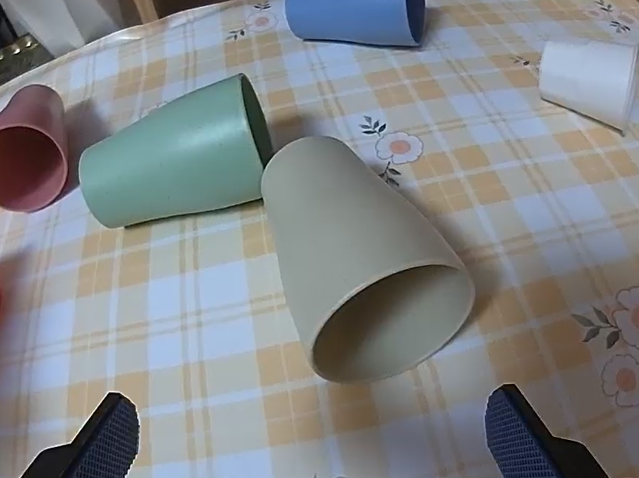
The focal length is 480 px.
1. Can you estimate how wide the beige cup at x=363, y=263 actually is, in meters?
I'd say 0.063 m.
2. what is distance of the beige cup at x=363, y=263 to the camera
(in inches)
It's roughly 6.5 in from the lens.
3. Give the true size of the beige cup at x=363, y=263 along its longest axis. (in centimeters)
11.8 cm or so.
